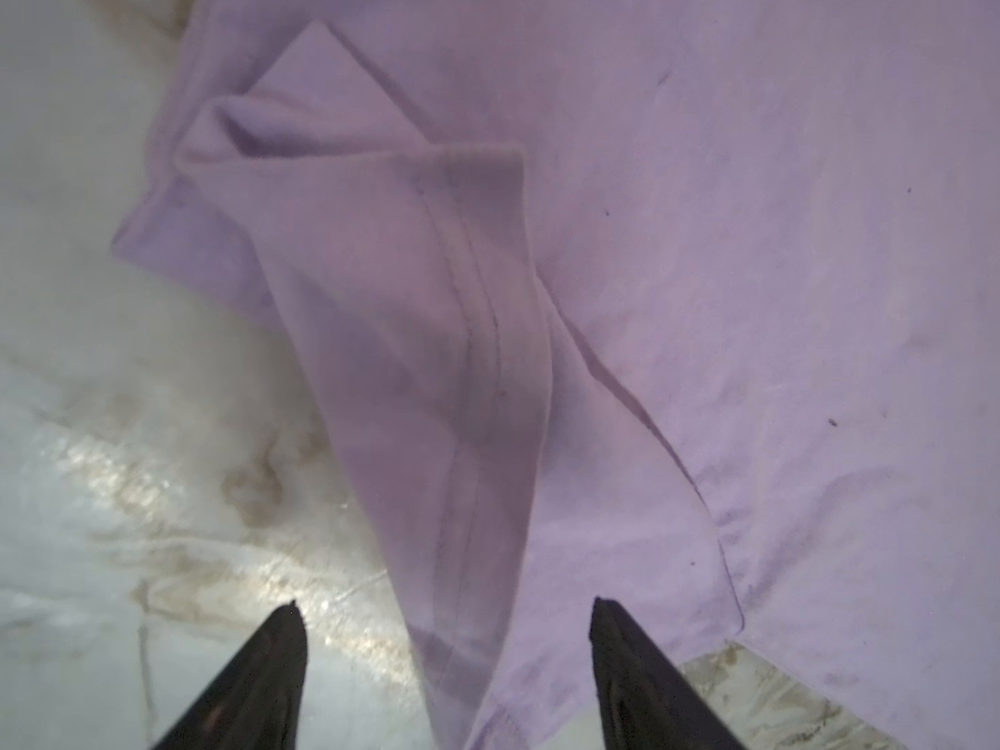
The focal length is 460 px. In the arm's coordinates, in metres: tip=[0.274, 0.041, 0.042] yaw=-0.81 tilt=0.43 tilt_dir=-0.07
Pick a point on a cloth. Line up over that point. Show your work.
Cloth: at (662, 220)
Spot straight below the gripper: (404, 547)
Offset right in the picture ~ 0.075 m
Offset up in the picture ~ 0.082 m
Picture right, in the arm's axes = (cos(yaw), sin(yaw)) = (cos(-0.81), sin(-0.81)) = (0.689, -0.724)
Picture up, in the arm's axes = (-sin(yaw), cos(yaw)) = (0.724, 0.689)
Move = offset right * picture right + offset up * picture up = 0.075 * (0.689, -0.724) + 0.082 * (0.724, 0.689) = (0.111, 0.002) m
Target = tip + move = (0.274, 0.041) + (0.111, 0.002) = (0.385, 0.043) m
Distance to move = sqrt(0.111**2 + 0.002**2) = 0.111 m
Lined up before the move (within 0.02 m)? 0.111 >= 0.02, so no
